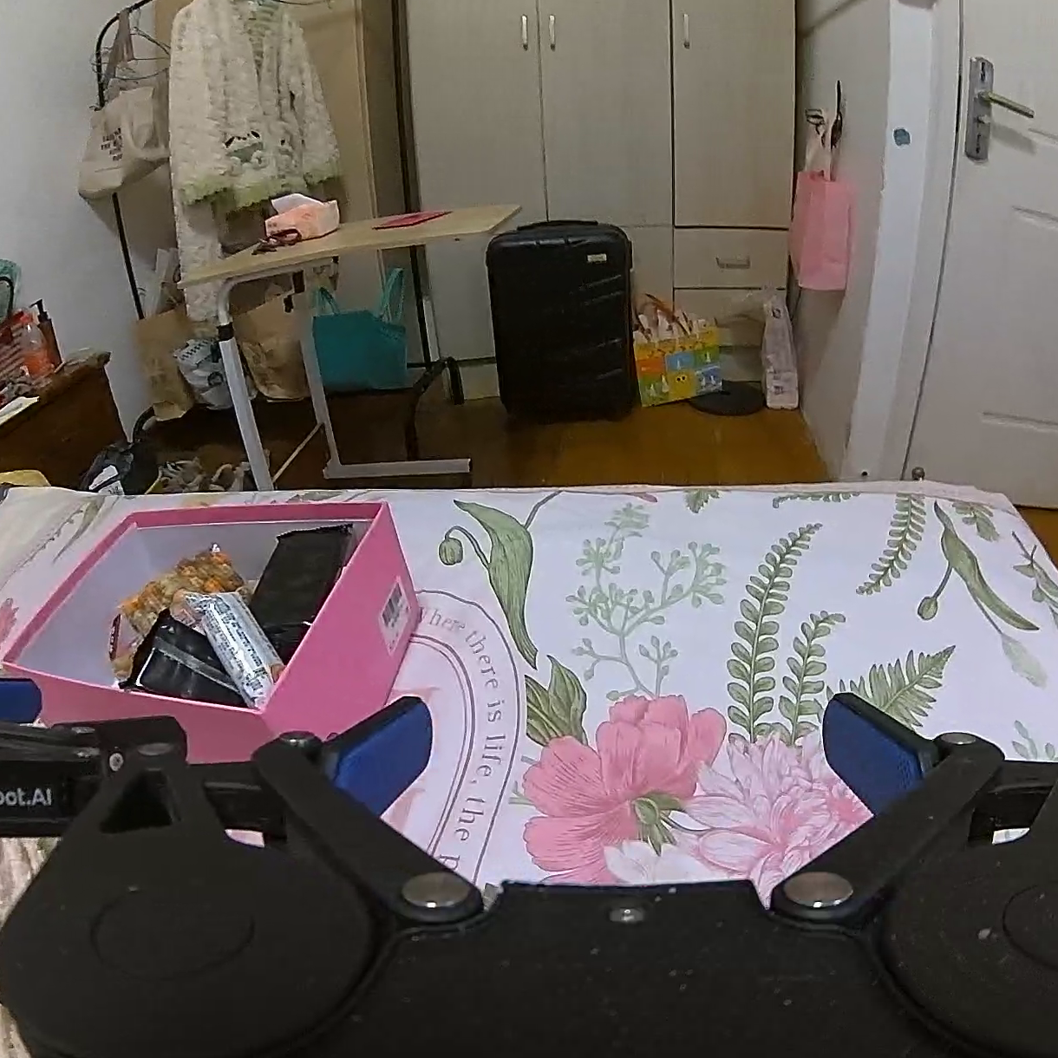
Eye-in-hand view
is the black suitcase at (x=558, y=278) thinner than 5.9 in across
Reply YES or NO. NO
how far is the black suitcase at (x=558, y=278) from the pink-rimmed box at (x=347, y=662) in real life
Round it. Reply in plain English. 54 in
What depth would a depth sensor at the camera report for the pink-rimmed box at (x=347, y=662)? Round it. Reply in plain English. It's 15 in away.
